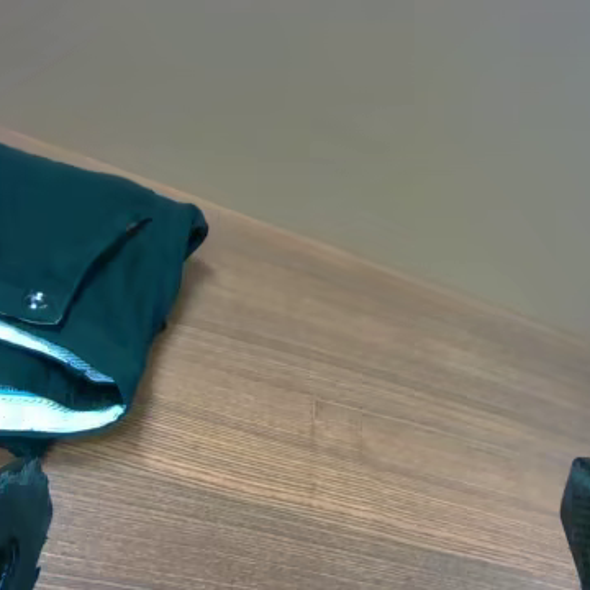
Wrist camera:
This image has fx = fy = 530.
(1) Please say if the small snap at pixel x=36, y=302 is on the left or right of the tool.
Solution: I'm going with left.
